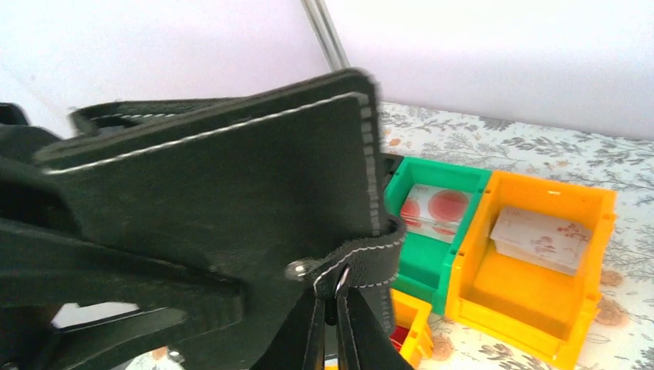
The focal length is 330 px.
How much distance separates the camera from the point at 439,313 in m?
0.378

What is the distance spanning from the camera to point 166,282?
8.4cm

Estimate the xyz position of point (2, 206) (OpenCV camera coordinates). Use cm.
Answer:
(-9.0, 0.5, 9.1)

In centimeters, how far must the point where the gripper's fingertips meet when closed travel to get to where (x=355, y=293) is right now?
1.3

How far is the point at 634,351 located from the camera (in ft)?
1.027

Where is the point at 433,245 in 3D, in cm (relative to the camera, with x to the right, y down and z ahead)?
(14.5, 8.0, 45.9)

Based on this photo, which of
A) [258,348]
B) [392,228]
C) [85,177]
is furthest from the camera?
[258,348]

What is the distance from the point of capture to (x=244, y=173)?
0.066 m

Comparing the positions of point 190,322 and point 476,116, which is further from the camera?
point 476,116

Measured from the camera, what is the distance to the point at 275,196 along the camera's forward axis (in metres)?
0.070

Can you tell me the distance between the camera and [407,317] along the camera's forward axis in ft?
1.200

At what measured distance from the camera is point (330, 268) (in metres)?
0.083

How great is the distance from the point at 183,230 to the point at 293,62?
622mm

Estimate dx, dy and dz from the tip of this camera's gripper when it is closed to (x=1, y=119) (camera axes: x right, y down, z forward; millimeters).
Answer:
(-115, -58, 19)

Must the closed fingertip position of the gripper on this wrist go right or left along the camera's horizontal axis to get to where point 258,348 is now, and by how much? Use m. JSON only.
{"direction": "left", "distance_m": 0.026}

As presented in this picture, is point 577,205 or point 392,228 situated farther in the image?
point 577,205

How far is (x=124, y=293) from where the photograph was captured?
0.270 feet

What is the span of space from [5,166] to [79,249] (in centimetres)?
3.3

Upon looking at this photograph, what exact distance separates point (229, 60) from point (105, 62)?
18.1 centimetres

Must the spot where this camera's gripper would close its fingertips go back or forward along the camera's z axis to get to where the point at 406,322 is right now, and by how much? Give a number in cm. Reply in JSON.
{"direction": "forward", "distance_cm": 28.1}

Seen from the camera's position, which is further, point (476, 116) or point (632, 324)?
point (476, 116)

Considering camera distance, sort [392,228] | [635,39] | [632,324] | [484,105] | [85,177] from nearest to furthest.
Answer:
[85,177]
[392,228]
[632,324]
[635,39]
[484,105]

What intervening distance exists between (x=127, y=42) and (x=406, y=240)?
1.554ft

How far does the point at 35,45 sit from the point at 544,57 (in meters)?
0.639

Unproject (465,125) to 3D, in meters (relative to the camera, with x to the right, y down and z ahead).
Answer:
(0.243, -0.111, 0.584)

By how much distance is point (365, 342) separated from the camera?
62 millimetres

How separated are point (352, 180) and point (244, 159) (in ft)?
0.072
